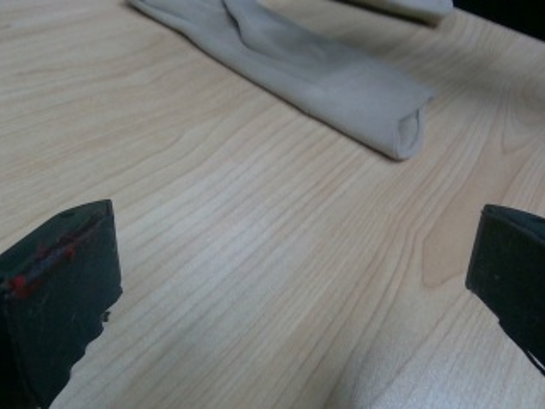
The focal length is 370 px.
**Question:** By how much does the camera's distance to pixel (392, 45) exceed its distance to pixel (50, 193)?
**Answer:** 0.164m.

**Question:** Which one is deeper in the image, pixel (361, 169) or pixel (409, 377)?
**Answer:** Pixel (361, 169).

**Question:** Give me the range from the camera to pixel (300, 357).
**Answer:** 0.120m.

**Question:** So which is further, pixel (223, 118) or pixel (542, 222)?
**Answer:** Pixel (223, 118).

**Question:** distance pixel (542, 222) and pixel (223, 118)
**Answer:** 0.157m.

